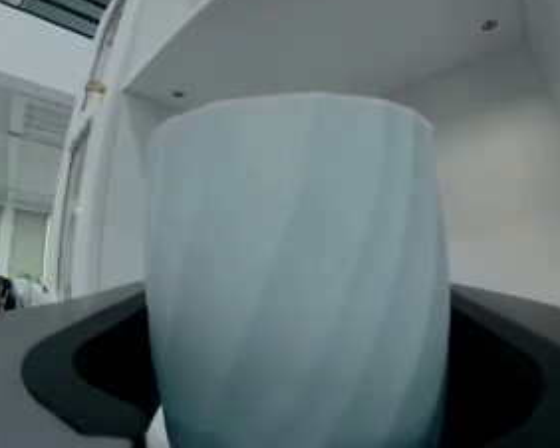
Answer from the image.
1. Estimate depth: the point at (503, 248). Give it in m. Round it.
0.25
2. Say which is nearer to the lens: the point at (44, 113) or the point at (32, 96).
point at (32, 96)
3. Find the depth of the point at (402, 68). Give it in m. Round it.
0.27
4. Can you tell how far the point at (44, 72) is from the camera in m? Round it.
1.45
